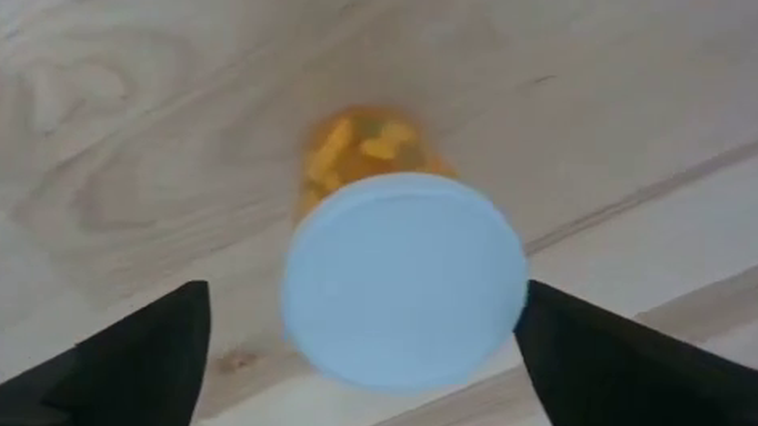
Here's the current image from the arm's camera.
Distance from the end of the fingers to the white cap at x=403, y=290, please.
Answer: 17 millimetres
